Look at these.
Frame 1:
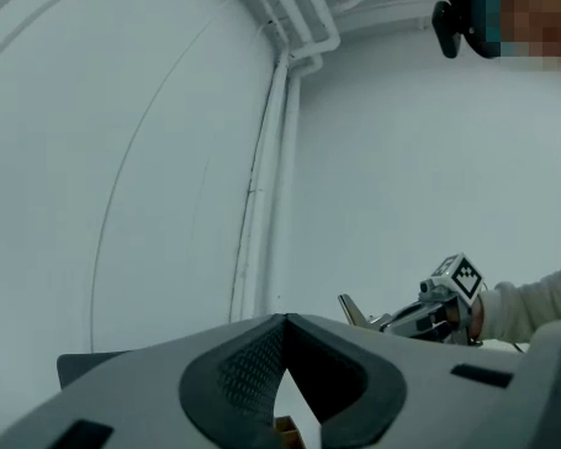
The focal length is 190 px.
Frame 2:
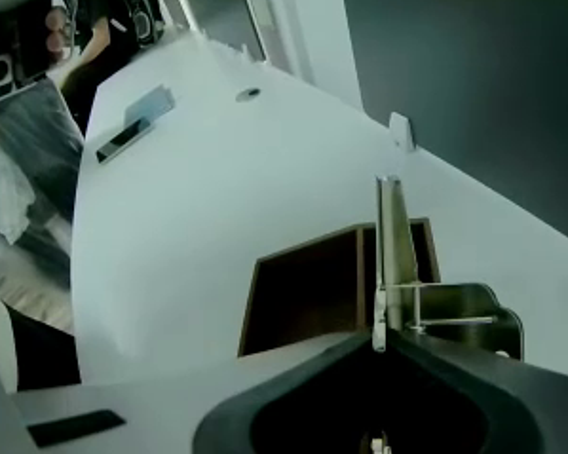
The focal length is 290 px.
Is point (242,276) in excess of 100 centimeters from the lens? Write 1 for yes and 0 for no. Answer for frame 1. 0
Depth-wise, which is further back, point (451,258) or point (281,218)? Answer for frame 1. point (281,218)
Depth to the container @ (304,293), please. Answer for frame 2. approx. 32.4 centimeters
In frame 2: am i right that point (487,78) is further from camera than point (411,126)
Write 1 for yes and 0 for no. 0
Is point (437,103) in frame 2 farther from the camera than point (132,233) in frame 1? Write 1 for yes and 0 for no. 0
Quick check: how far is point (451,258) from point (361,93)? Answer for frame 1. approx. 145.9 centimeters
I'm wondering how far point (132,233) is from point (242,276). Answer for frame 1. approx. 44.1 centimeters
